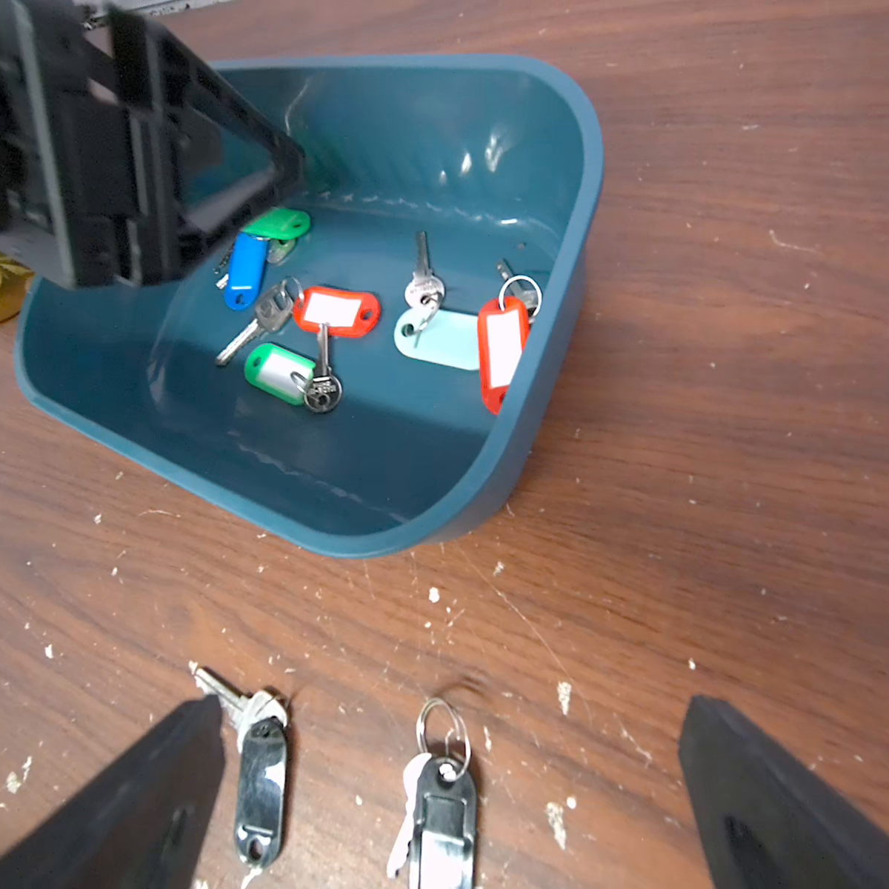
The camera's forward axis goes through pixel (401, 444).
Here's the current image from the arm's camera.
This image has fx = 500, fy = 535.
**Question:** Position of the red tag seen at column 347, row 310 w.r.t. the fingertips, camera axes x right, y down, z forward, in cm.
**Answer:** (-4.0, -11.3, 15.2)

**Question:** Could you estimate how far the green-tagged key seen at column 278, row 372 is from the gripper's fingertips in each direction? Please give signed x, y, z in cm, where the axes are x right, y down, z forward.
**Answer:** (-7.6, -8.5, 15.7)

